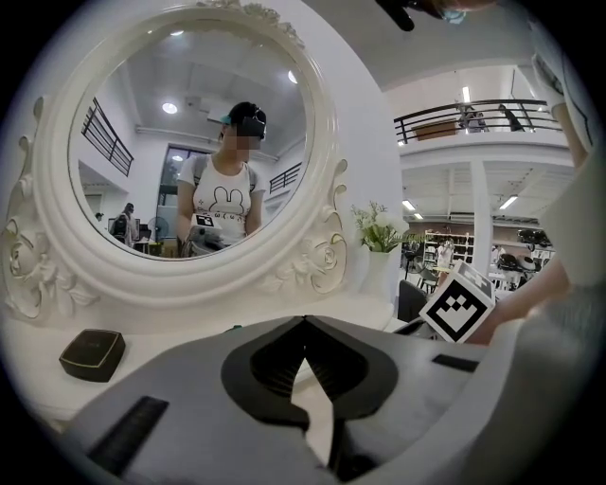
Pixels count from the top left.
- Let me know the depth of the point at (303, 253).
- The point at (303, 253) appears at a camera distance of 0.261 m.
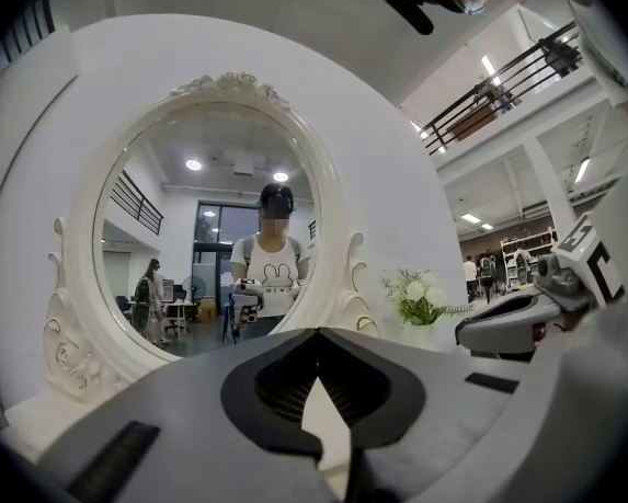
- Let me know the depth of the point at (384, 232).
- The point at (384, 232) appears at a camera distance of 0.438 m.
